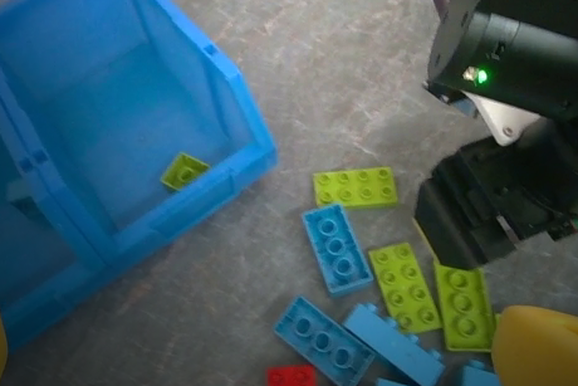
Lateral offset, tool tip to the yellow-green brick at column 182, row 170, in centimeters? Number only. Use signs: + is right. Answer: -5.5
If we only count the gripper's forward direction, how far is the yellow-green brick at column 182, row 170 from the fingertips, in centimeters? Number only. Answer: 29.4
